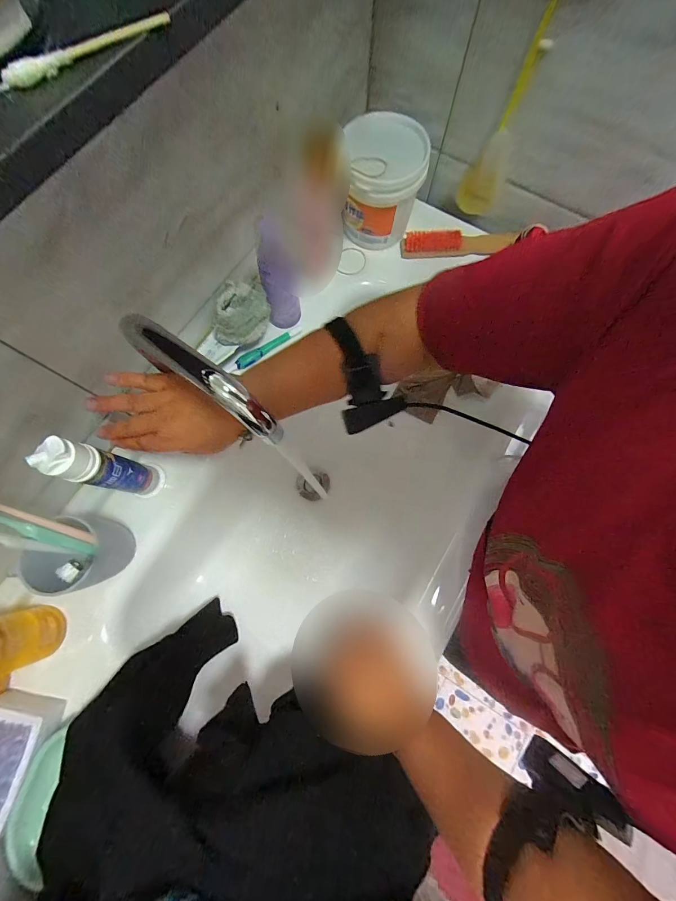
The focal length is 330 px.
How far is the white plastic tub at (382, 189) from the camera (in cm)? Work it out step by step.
Edge pixels: (386, 111), (388, 248)
Actual size ≈ 20.4 cm
Apparent size = √((388 − 386)² + (248 − 111)²) = 137 px
Distance from the camera = focal length × actual size / apparent size = 330 × 20.4 / 137 = 49.1 cm
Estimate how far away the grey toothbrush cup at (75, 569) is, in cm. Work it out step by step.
Edge pixels: (18, 570), (135, 538)
Actual size ≈ 14.2 cm
Apparent size = √((135 − 18)² + (570 − 538)²) = 121 px
Distance from the camera = focal length × actual size / apparent size = 330 × 14.2 / 121 = 38.7 cm
